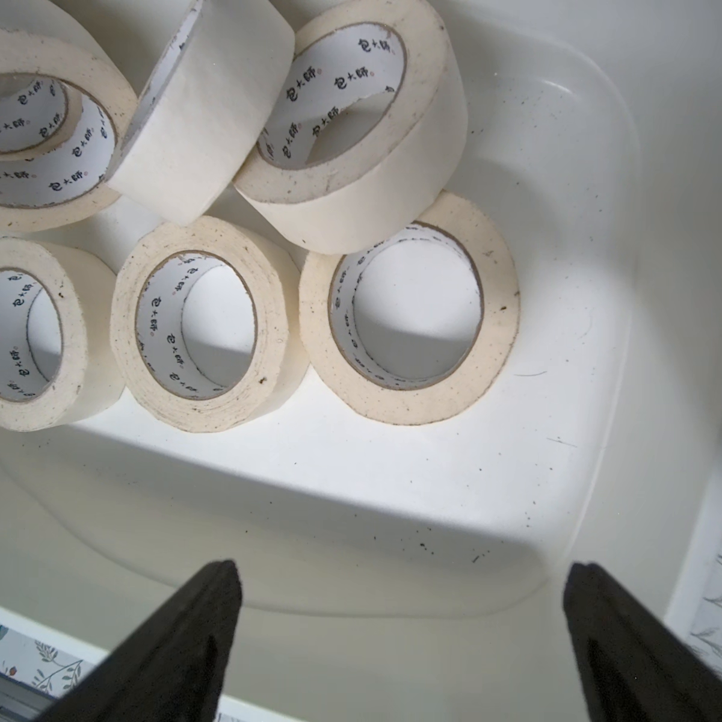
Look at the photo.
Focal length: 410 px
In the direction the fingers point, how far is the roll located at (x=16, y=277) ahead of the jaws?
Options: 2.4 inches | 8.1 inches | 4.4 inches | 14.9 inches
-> 8.1 inches
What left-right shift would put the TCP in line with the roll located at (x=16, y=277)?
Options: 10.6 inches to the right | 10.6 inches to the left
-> 10.6 inches to the left
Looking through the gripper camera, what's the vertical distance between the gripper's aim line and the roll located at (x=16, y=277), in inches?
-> 0.3 inches up
